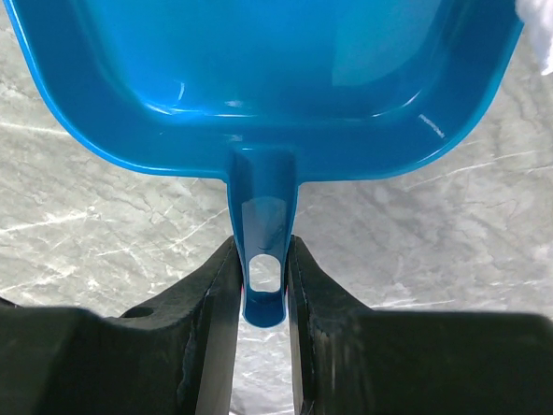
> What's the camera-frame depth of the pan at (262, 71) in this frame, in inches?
4 in.
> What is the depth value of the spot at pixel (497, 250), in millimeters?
It's roughly 176 mm from the lens.
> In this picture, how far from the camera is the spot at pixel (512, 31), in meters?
Roughly 0.08 m.
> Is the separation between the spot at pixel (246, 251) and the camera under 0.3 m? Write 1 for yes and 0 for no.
1
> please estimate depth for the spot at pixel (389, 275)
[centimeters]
I'd say 19 cm.
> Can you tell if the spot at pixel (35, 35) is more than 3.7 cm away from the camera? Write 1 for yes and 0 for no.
1
